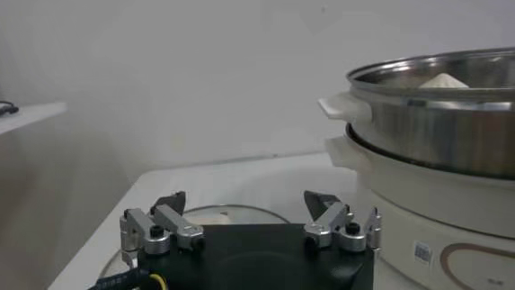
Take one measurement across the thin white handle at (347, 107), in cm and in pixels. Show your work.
True span ≈ 5.3 cm
Edges: (321, 107), (369, 107)
Span in pixels = 369 - 321 = 48 px
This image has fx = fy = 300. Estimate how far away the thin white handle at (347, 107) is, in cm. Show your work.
Distance from the camera = focal length * true span / span in pixels = 300 * 5.3 / 48 = 33.1 cm
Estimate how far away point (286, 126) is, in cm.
70.6
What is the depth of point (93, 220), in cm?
81.2
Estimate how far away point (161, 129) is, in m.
0.726
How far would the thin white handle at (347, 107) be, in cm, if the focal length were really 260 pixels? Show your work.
Distance from the camera = focal length * true span / span in pixels = 260 * 5.3 / 48 = 28.7 cm
